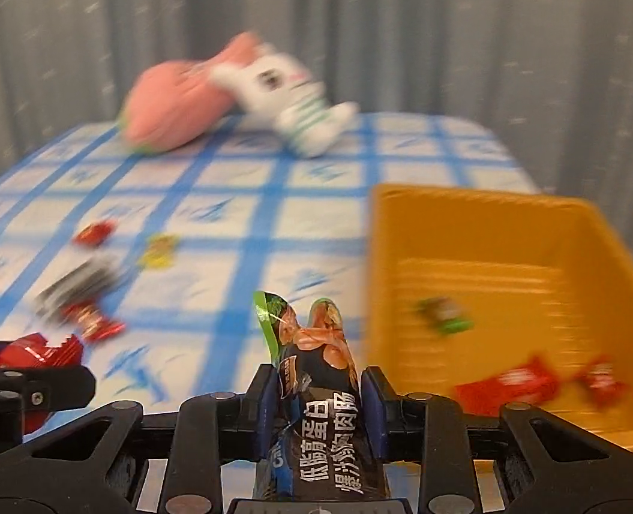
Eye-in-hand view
Prompt: From the camera, how far is the red wrapped bar near x=509, y=385? Roughly is fine.
Response: 25 centimetres.

Prompt: depth of the green candy near x=443, y=317
Roughly is fine.
Response: 32 centimetres.

Prompt: How far does the camera sit from the small red candy near x=602, y=377? Roughly is fine.
Response: 26 centimetres.

Prompt: Roughly how far is the spot at x=570, y=9 from the orange plastic bin near x=536, y=238 in the actual scene? Roughly is fine.
Response: 58 centimetres.

Prompt: So is the dark sausage stick packet near x=320, y=394 further from the camera than 30 centimetres, would you say? (Y/N)
Response: N.

